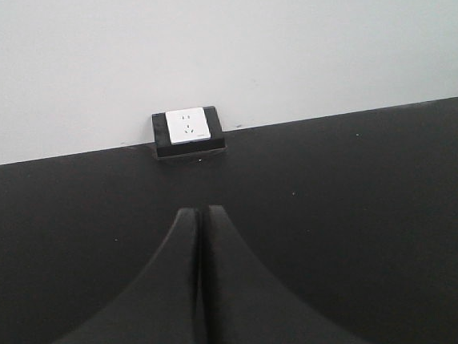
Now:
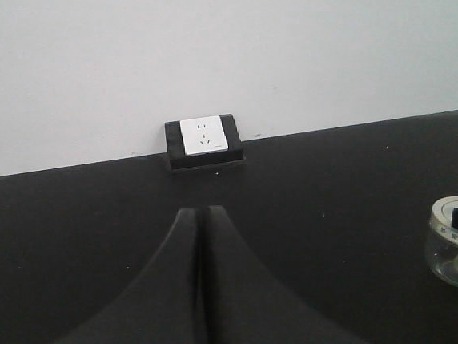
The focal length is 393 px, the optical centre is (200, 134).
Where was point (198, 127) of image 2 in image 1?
[183, 118]
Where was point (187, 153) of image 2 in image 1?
[173, 142]
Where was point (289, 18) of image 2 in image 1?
[266, 16]
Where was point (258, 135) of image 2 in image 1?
[239, 126]
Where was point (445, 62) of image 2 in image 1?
[412, 57]
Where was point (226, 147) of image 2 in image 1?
[208, 137]
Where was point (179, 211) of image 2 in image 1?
on the gripper
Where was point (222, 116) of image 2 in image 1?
[205, 108]
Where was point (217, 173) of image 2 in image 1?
[200, 160]
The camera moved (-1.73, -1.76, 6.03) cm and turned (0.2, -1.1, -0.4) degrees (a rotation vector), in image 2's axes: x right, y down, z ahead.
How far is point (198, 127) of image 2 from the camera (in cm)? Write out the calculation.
In image 1: (183, 118)
Lens distortion: small
Corrected for the turn = (183, 118) rotated by (-0.2, 1.1, 0.4) degrees = (191, 119)
Shift in y = 119 - 127 = -8 px, too small to triangulate
Depth by eye ≈ 80.0 cm
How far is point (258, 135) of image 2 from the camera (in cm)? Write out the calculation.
In image 1: (239, 126)
Lens distortion: small
Corrected for the turn = (239, 126) rotated by (-0.2, 1.1, 0.4) degrees = (247, 128)
Shift in x = 247 - 258 = -11 px
Pixels from centre = 247 - 200 = 47 px
Depth = (focal length * move right - pixels from centre * move ahead) / shift = (393 * (-1.73) - 47 * 6.03) / (-11) = (-679.89 - 283.41) / (-11) = -963.3 / (-11) = 87.6 cm
